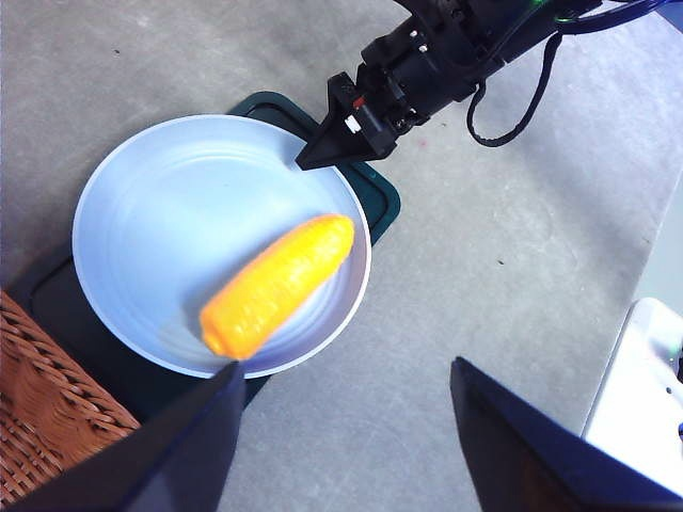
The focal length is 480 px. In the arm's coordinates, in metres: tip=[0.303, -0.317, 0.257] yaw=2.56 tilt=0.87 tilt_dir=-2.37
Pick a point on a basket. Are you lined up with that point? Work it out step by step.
Basket: at (60, 418)
Spot straight below the gripper: (268, 460)
Offset right in the picture ≈ -0.116 m
Offset up in the picture ≈ 0.015 m
Picture right, in the arm's axes = (cos(yaw), sin(yaw)) = (cos(2.56), sin(2.56)) = (-0.836, 0.549)
Picture up, in the arm's axes = (-sin(yaw), cos(yaw)) = (-0.549, -0.836)
Move = offset right × picture right + offset up × picture up = -0.116 × (-0.836, 0.549) + 0.015 × (-0.549, -0.836) = (0.089, -0.076) m
Goal = tip + move = (0.303, -0.317) + (0.089, -0.076) = (0.392, -0.393) m
Length of the move = √(0.089² + (-0.076)²) = 0.117 m
Lined up (within 0.02 m)? 0.117 ≥ 0.02, so no
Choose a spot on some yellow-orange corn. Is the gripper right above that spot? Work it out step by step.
Yellow-orange corn: at (273, 285)
Spot straight below the gripper: (268, 460)
Offset right in the picture ≈ -0.008 m
Offset up in the picture ≈ 0.104 m
Picture right, in the arm's axes = (cos(yaw), sin(yaw)) = (cos(2.56), sin(2.56)) = (-0.836, 0.549)
Picture up, in the arm's axes = (-sin(yaw), cos(yaw)) = (-0.549, -0.836)
Move = offset right × picture right + offset up × picture up = -0.008 × (-0.836, 0.549) + 0.104 × (-0.549, -0.836) = (-0.050, -0.091) m
Goal = tip + move = (0.303, -0.317) + (-0.050, -0.091) = (0.253, -0.408) m
Length of the move = √((-0.050)² + (-0.091)²) = 0.104 m
Lined up (within 0.02 m)? 0.104 ≥ 0.02, so no
